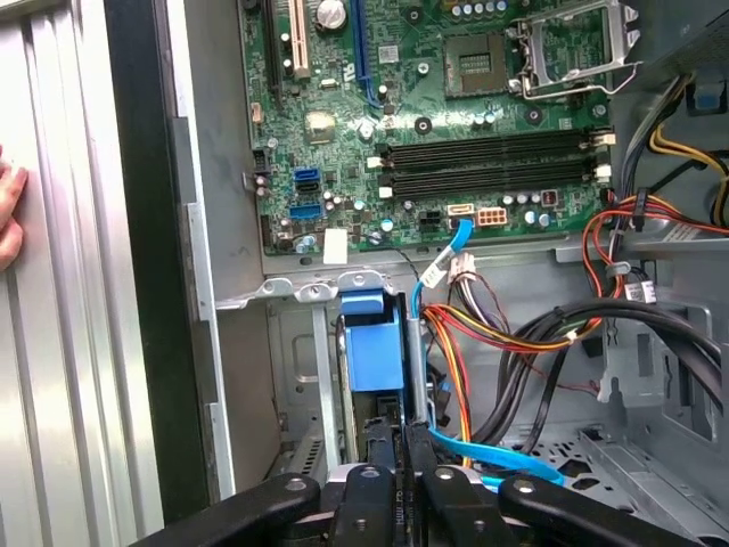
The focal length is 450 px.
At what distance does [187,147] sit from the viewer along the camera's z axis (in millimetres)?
169

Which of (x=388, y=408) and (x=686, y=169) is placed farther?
(x=686, y=169)

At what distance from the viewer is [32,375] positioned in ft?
1.16

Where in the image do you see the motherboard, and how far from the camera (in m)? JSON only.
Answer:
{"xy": [456, 127], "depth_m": 0.311}

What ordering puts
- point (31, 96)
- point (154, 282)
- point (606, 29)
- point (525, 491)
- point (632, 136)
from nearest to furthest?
point (525, 491) < point (154, 282) < point (606, 29) < point (632, 136) < point (31, 96)

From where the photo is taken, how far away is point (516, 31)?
30.5cm

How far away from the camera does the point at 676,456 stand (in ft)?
0.87

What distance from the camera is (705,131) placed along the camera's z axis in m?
0.31

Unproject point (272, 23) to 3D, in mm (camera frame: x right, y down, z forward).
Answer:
(-63, -176, 308)

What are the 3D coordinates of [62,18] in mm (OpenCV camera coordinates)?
(-230, -198, 339)

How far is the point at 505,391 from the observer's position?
27.2cm

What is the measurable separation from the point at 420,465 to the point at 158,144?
0.14 meters

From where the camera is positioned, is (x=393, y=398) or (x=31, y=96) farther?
(x=31, y=96)

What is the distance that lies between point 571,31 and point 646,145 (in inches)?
3.66

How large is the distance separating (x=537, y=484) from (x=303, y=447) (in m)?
0.23

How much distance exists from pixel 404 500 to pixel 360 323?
0.07 meters

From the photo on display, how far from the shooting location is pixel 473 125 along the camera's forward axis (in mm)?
310

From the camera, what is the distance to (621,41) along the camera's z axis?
0.28 meters
